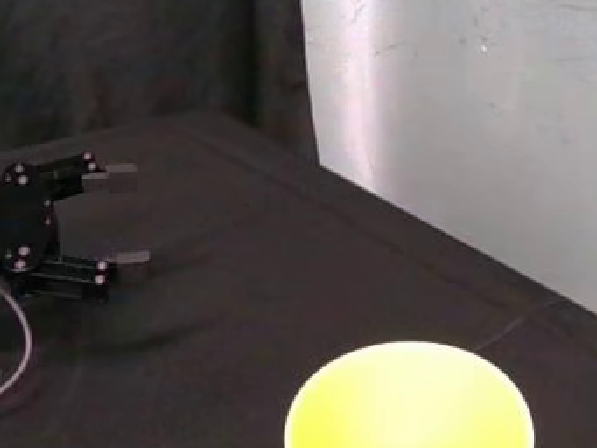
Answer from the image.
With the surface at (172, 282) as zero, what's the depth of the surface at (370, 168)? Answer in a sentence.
The additional distance from the camera to the surface at (370, 168), beyond the surface at (172, 282), is 59.6 cm.
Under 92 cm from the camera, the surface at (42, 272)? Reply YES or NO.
YES
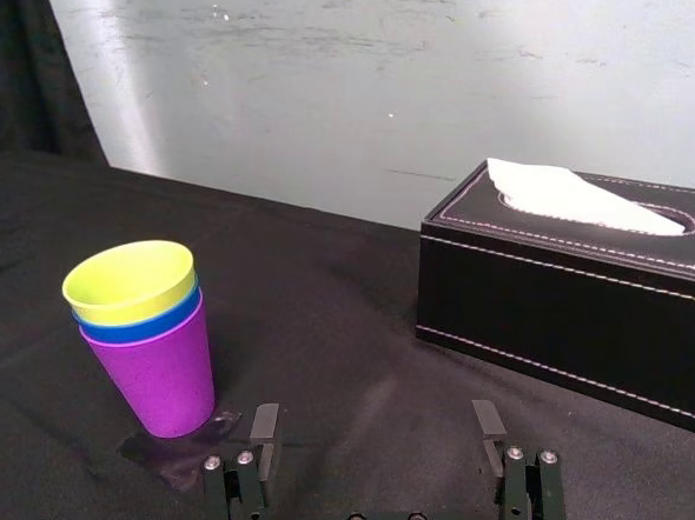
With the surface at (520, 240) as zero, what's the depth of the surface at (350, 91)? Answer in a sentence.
The additional distance from the camera to the surface at (350, 91), beyond the surface at (520, 240), is 47.3 cm.
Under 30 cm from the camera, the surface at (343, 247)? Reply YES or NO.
NO
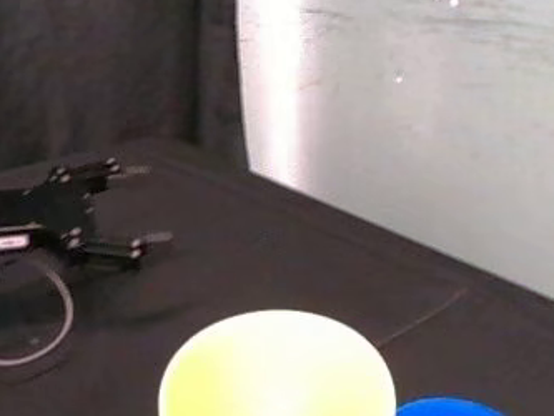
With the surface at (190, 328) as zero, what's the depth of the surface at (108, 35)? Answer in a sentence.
The additional distance from the camera to the surface at (108, 35), beyond the surface at (190, 328), is 38.5 cm.
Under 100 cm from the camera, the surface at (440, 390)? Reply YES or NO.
YES
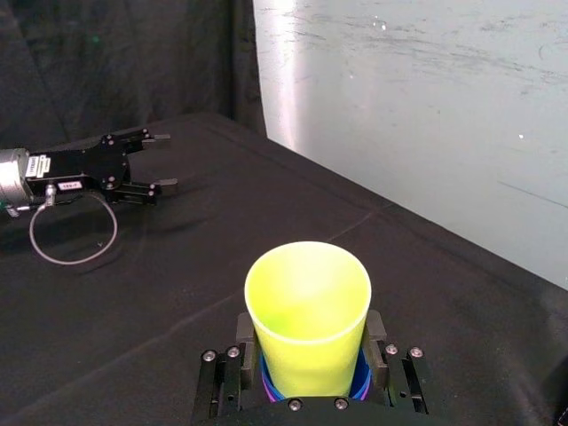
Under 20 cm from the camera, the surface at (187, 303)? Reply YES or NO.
NO
